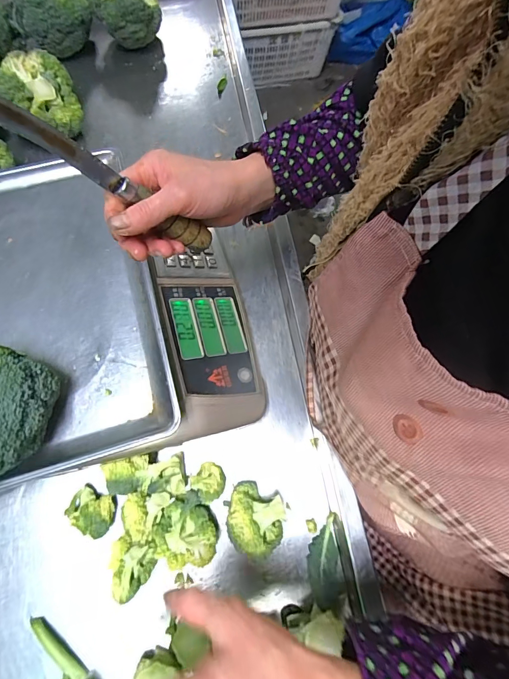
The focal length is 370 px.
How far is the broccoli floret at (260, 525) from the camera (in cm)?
38.3
